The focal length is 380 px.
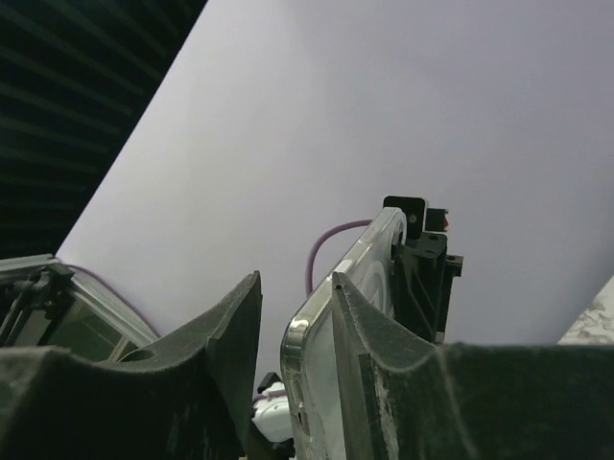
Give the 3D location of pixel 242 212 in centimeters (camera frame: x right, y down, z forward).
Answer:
(-13.7, -4.2, 76.4)

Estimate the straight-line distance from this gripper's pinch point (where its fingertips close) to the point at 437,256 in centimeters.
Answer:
17.0

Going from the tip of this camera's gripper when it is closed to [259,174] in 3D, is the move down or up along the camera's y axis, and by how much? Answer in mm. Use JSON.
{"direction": "up", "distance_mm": 136}

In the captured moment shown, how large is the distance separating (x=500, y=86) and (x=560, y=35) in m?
0.13

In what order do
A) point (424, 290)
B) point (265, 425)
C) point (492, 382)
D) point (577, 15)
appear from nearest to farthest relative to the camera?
point (492, 382), point (424, 290), point (265, 425), point (577, 15)

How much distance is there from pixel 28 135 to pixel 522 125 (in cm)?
247.9

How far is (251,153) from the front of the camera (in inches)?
29.70

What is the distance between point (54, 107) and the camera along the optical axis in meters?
2.12

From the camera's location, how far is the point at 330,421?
142 millimetres

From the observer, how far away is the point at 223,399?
8.4cm

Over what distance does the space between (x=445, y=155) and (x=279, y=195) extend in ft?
1.07

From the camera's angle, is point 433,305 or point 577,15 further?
point 577,15

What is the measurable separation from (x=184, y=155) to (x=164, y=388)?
2.576ft

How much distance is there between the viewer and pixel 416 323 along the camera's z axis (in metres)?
0.24

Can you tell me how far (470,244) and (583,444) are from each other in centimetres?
72.7

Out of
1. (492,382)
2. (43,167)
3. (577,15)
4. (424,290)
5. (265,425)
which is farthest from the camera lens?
(43,167)

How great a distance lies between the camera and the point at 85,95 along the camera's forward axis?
2223mm

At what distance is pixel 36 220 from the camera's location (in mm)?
2519

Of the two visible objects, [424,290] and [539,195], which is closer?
[424,290]

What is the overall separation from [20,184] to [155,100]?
2.06 m

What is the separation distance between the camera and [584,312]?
63.6 cm

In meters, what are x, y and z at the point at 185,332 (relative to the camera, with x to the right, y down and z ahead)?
(-0.030, 0.024, 0.090)

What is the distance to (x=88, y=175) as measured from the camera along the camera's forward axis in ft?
8.54

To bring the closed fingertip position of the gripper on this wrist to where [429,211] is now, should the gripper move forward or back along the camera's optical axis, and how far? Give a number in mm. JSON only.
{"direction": "forward", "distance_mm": 206}

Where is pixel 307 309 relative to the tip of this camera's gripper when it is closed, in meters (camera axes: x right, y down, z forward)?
(0.005, 0.008, -0.013)

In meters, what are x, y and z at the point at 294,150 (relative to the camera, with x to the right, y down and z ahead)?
(-0.031, -0.161, 0.741)

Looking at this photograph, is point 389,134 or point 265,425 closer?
point 265,425
